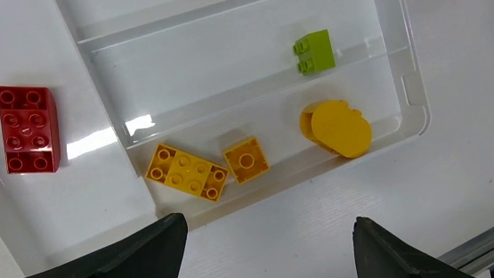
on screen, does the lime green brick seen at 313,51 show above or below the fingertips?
Above.
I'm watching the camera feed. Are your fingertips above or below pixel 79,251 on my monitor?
Above.
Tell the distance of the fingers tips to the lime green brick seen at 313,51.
~7.7 inches.
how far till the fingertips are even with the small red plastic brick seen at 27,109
~4.7 inches.
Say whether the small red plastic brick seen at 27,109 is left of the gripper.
Yes.
